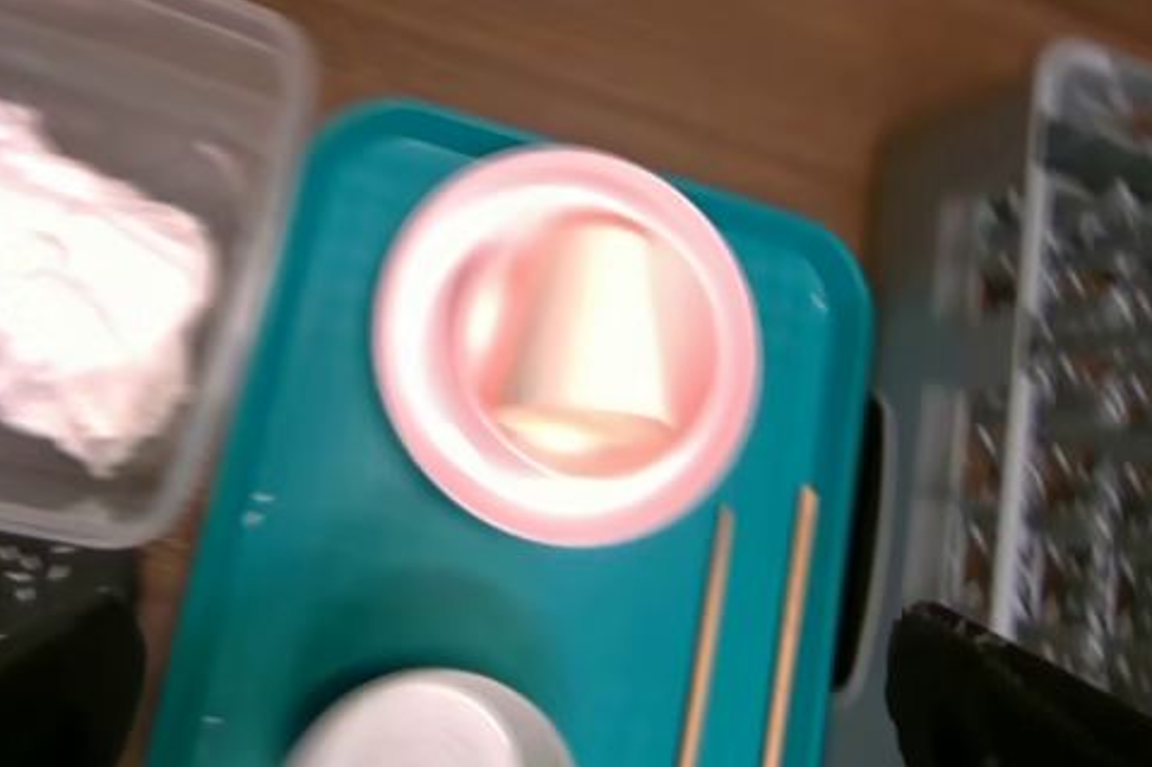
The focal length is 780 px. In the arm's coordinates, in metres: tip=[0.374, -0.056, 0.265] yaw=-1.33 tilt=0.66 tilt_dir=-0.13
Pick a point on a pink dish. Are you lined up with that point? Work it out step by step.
Pink dish: pixel (542, 195)
Spot straight below the gripper: (355, 517)
Gap right in the picture ≈ 0.082 m
Gap up in the picture ≈ 0.155 m
Picture right, in the arm's axes = (cos(yaw), sin(yaw)) = (cos(-1.33), sin(-1.33)) = (0.238, -0.971)
Picture up, in the arm's axes = (-sin(yaw), cos(yaw)) = (0.971, 0.238)
Move = gap right · picture right + gap up · picture up = 0.082 · (0.238, -0.971) + 0.155 · (0.971, 0.238) = (0.170, -0.043) m
Goal = tip + move = (0.374, -0.056) + (0.170, -0.043) = (0.544, -0.099) m
Length of the move = √(0.170² + (-0.043)²) = 0.175 m
Lined up (within 0.02 m)? 0.175 ≥ 0.02, so no
